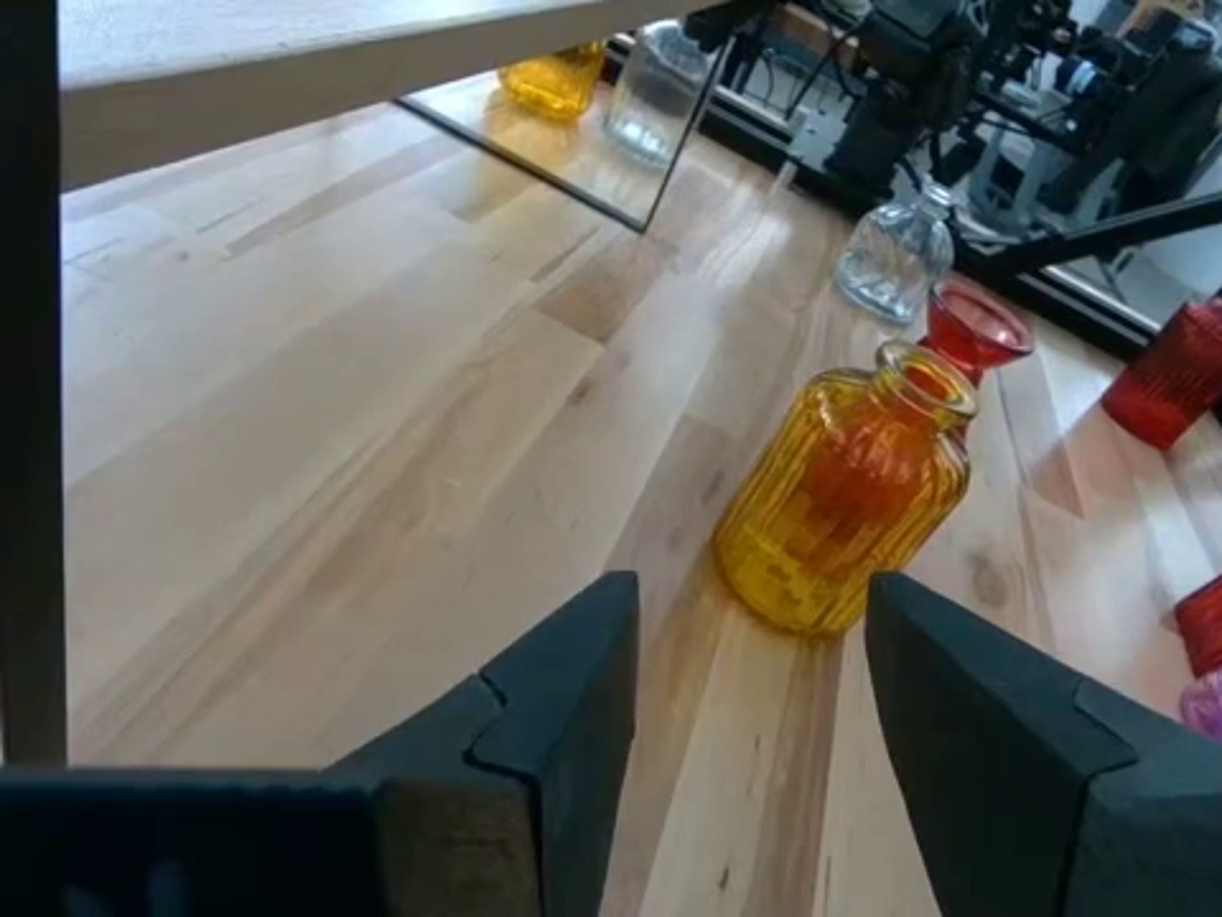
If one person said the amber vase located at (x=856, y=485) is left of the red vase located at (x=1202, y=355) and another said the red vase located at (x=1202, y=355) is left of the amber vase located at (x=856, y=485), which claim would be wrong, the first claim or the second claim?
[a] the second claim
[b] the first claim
[a] the second claim
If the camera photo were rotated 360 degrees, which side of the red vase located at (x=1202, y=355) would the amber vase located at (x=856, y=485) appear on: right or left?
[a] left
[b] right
[a] left
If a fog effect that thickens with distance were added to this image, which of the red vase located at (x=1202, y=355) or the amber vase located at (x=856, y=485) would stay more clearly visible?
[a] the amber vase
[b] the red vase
[a] the amber vase
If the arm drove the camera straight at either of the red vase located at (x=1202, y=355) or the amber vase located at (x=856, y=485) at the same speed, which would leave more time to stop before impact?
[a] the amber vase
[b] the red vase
[b] the red vase
